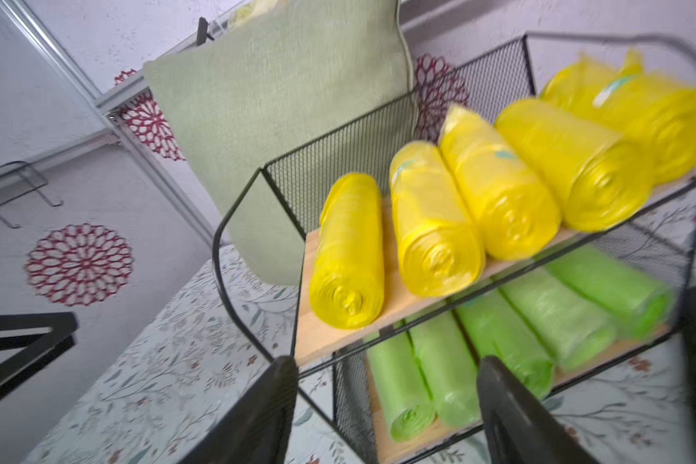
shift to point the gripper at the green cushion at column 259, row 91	Left by 15 centimeters and up by 6 centimeters
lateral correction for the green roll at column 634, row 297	Right
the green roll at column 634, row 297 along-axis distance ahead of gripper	12 centimeters
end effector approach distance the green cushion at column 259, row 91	29 centimeters
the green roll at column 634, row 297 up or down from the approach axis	Down
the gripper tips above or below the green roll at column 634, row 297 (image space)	Below
